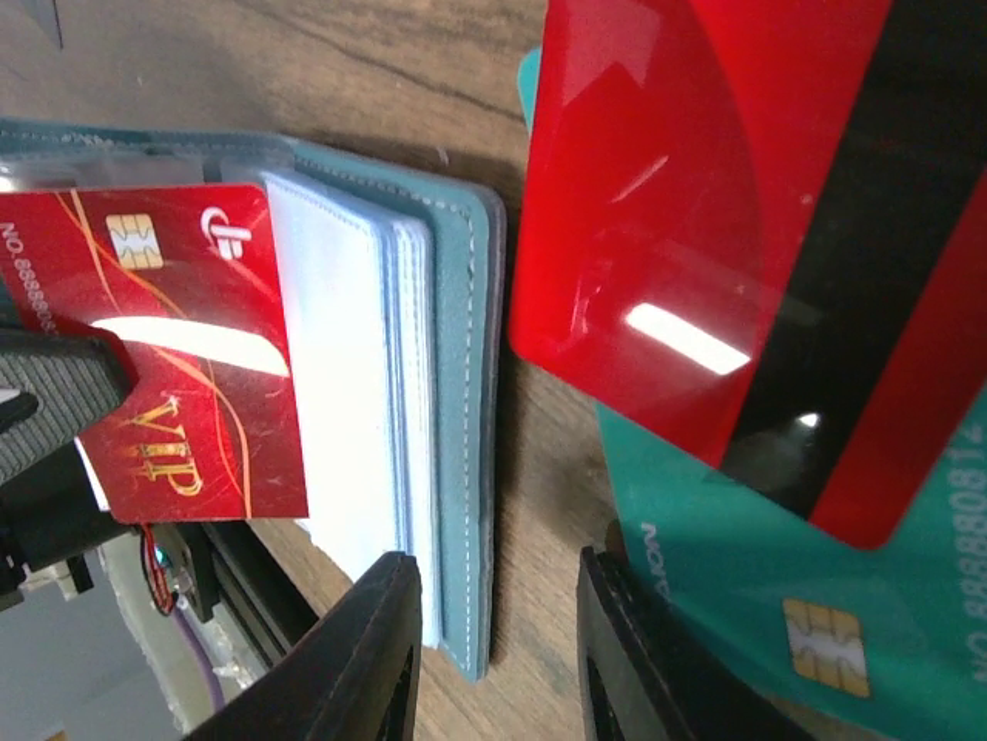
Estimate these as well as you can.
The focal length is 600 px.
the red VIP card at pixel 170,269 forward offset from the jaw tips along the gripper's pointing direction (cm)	4.7
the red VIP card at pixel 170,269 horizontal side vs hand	left
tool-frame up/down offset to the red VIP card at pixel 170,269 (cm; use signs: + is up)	3.8
